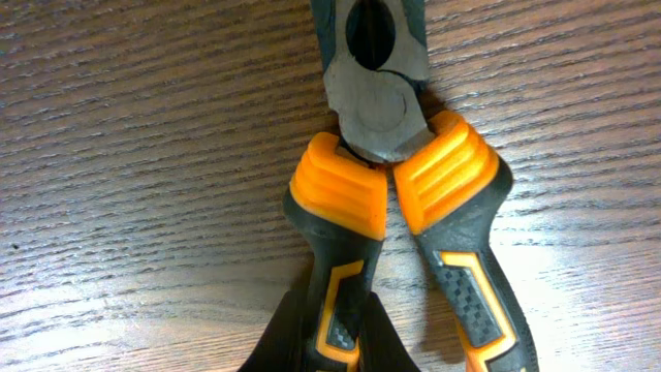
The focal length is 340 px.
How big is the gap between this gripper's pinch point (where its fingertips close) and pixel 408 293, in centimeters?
2.4

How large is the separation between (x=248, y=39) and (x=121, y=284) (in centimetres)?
7.6

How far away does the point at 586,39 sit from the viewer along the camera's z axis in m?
0.068

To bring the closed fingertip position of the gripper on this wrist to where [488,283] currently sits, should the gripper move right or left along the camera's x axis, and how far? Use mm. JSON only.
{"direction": "right", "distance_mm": 35}

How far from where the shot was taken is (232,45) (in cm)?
6.7

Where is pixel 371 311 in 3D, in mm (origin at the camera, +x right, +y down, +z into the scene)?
(9, 27, 72)

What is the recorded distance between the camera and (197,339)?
103mm

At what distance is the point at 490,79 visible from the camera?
0.234ft

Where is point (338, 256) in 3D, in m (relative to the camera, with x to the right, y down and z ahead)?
(0.002, 0.015, 0.068)

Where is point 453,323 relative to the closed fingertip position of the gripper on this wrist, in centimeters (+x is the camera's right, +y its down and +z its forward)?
(3.9, 0.8, 0.7)

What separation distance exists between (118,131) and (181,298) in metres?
0.049

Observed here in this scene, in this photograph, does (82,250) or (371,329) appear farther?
(82,250)

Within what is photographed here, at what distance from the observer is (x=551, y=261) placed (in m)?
0.092

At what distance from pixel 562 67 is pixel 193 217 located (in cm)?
9.1

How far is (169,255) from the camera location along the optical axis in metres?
0.089

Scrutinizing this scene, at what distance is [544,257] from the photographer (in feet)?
0.301

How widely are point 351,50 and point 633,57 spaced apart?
6.1cm

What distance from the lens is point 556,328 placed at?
10.4 centimetres

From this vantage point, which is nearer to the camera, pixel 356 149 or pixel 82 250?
pixel 356 149

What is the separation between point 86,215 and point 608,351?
162 mm

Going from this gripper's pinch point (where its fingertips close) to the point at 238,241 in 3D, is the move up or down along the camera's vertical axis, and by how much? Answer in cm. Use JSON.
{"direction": "up", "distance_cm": 2.0}

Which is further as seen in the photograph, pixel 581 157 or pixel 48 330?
pixel 48 330

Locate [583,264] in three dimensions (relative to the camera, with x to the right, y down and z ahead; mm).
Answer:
(72, 22, 93)

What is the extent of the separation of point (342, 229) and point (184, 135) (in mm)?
41

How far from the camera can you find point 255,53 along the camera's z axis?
0.068 meters
